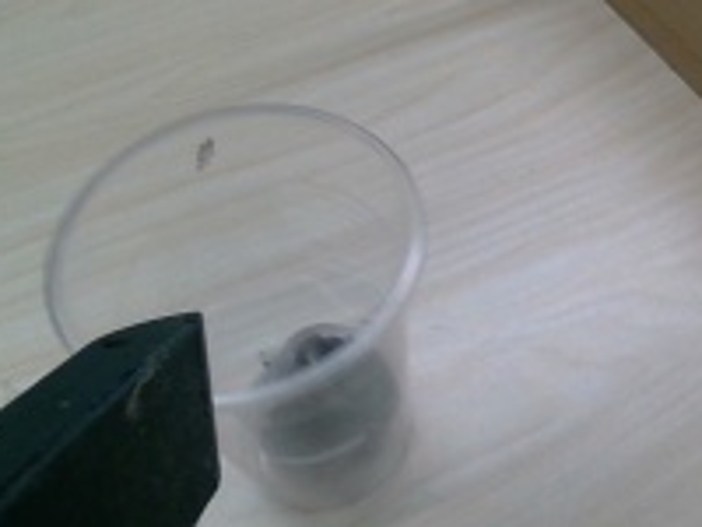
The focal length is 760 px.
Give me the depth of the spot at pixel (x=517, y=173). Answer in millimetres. 271 millimetres.
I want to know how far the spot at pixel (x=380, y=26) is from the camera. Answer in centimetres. About 32.8 centimetres.
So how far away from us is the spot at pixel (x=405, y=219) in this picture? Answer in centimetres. The camera is 16.3 centimetres from the spot at pixel (x=405, y=219).
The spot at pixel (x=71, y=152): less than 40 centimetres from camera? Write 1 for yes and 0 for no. 1
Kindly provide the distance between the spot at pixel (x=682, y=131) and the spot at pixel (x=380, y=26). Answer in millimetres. Around 134 millimetres, point to point.
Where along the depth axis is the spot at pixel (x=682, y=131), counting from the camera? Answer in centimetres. The spot at pixel (x=682, y=131) sits about 27.1 centimetres away.
